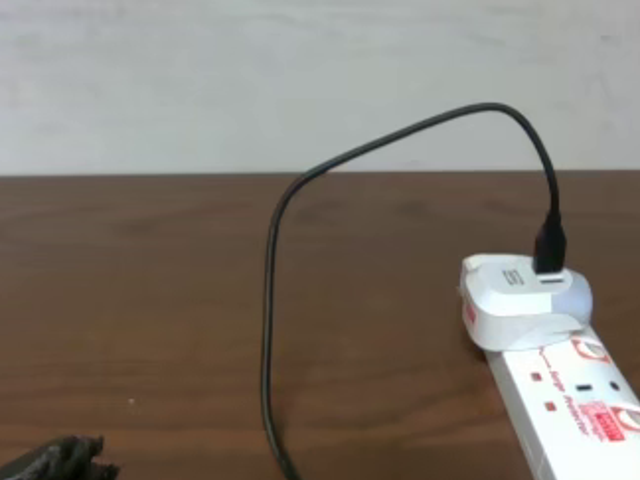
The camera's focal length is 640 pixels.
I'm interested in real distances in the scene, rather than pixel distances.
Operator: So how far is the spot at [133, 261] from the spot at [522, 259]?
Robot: 11.0 inches
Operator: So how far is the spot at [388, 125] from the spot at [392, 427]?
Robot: 13.8 inches
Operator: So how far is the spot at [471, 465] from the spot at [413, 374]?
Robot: 2.8 inches
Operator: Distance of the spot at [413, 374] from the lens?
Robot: 14.0 inches
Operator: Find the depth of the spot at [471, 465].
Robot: 11.7 inches
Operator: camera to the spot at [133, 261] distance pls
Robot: 19.0 inches
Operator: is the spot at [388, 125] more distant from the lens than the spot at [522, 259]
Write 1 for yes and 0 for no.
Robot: 1
